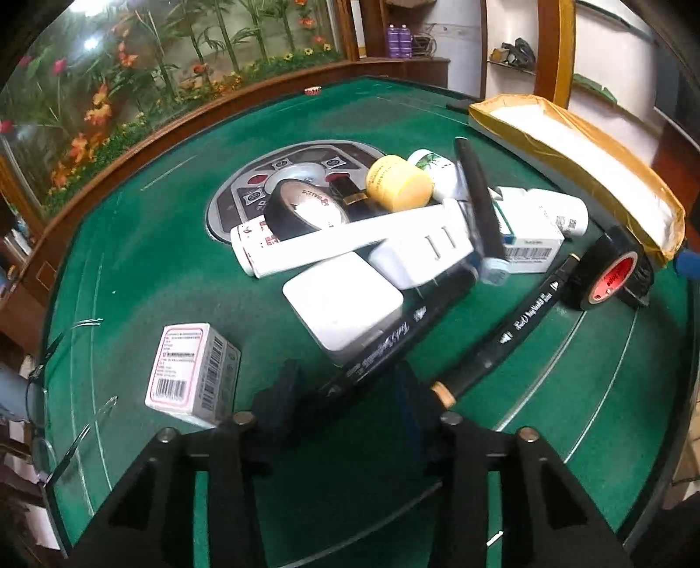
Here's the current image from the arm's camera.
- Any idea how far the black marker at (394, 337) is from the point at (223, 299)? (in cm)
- 12.1 centimetres
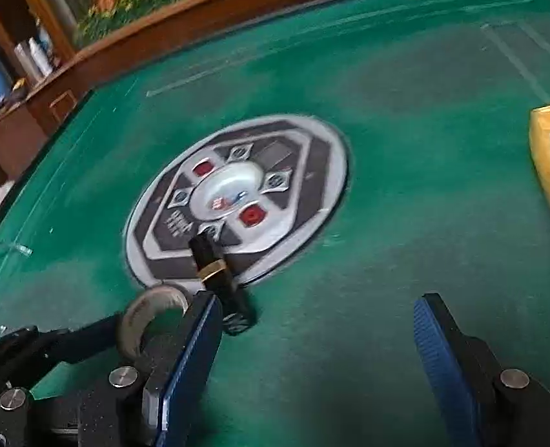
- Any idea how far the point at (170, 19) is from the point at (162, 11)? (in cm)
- 4.4 centimetres
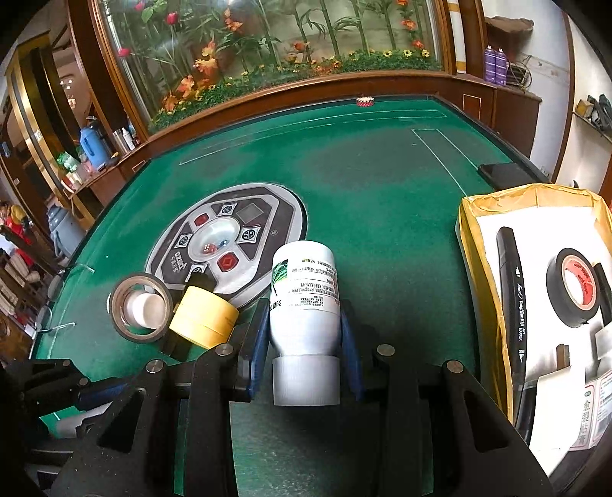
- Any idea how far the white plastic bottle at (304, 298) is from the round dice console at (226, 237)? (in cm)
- 15.1 centimetres
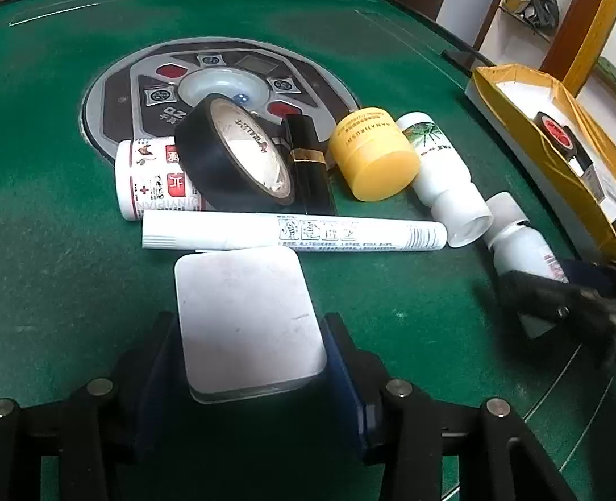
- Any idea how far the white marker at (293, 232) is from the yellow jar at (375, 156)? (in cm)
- 5.8 centimetres
